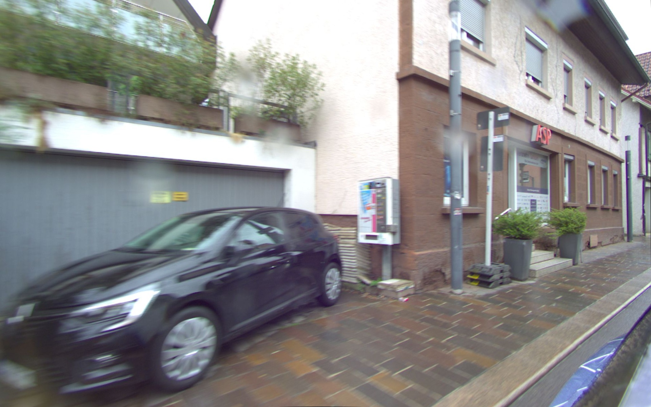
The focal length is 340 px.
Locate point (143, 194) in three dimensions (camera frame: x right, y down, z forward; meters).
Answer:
(-2.92, -0.09, 5.52)

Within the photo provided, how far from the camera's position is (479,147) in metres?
6.77

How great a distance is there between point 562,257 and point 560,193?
110 inches

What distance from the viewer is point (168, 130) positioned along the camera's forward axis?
18.2 ft

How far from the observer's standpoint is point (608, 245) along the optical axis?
40.3ft

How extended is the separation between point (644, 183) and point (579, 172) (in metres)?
11.3

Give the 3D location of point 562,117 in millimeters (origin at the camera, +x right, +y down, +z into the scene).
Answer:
(7064, -2319, 9865)

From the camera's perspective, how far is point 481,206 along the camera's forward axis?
6548 mm

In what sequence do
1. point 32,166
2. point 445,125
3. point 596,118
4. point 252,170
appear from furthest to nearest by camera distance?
point 596,118
point 252,170
point 445,125
point 32,166

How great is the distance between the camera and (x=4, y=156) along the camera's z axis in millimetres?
4487

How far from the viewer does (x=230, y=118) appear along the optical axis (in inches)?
272

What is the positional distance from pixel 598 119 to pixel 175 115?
14.0 m

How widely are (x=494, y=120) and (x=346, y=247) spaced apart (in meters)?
3.44

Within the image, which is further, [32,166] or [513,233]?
[513,233]

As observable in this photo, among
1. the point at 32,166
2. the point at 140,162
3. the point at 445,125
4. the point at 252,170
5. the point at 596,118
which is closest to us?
the point at 32,166

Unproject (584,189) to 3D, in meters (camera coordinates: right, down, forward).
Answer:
(8.63, -0.32, 11.03)

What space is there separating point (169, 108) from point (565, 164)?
10.7 metres

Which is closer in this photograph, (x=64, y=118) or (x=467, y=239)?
(x=64, y=118)

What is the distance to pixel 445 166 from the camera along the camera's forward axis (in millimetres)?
6031

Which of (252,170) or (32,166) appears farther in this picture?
(252,170)

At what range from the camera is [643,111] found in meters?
17.8

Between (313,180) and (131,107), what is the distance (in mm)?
3651

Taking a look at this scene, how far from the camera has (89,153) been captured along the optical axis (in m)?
5.07
